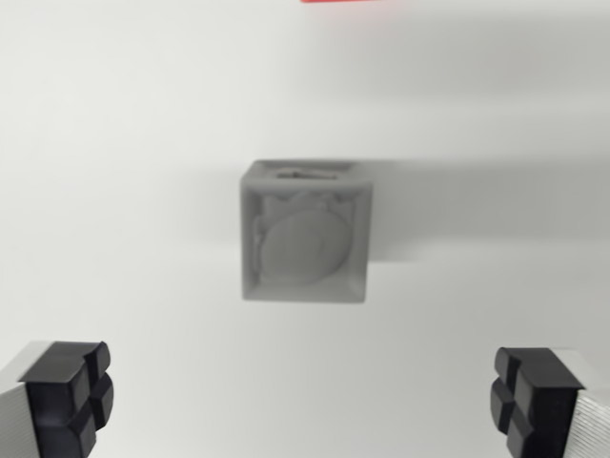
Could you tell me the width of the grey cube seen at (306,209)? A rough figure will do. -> 0.05 m
